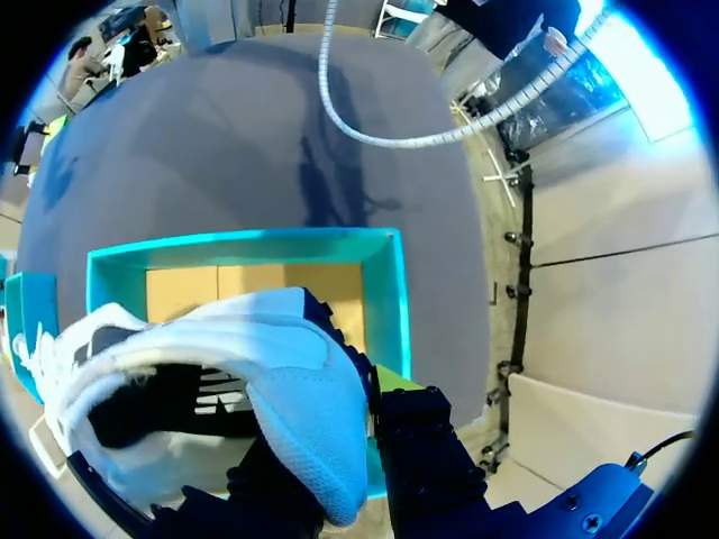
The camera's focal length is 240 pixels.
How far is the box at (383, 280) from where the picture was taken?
24.9 centimetres.
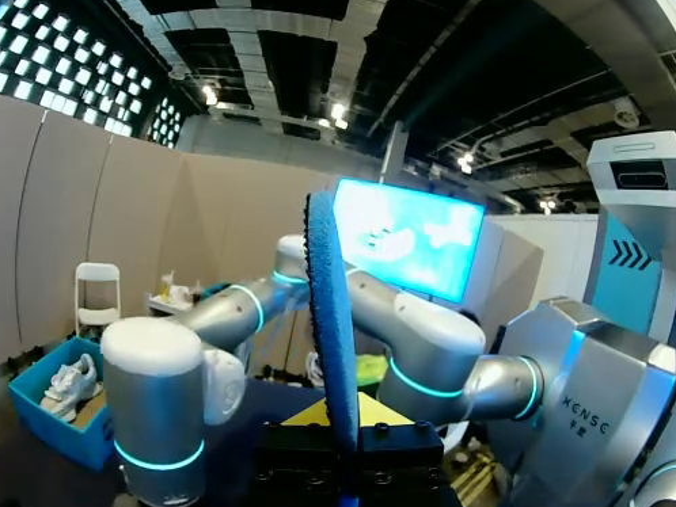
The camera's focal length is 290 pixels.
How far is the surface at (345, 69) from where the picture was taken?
467.3 centimetres.
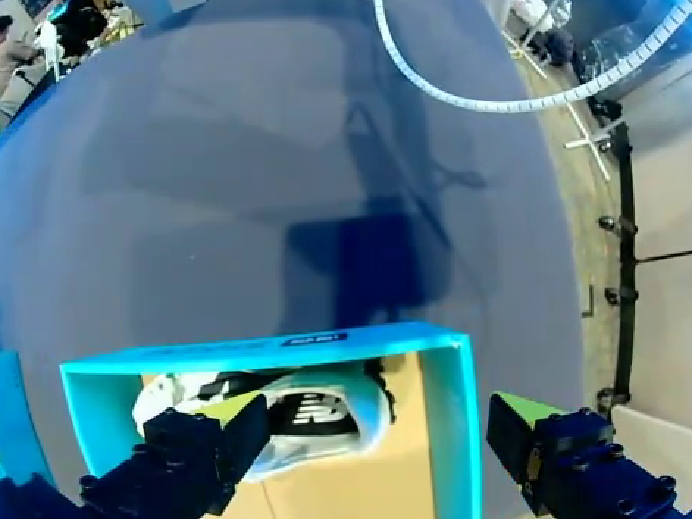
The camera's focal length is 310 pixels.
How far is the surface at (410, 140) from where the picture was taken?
36.4 centimetres.
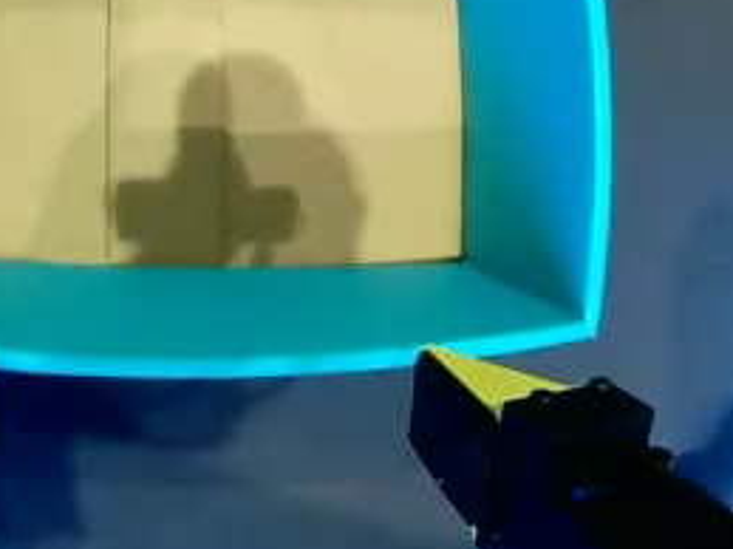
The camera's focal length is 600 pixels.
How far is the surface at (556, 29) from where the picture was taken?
25.0 centimetres.
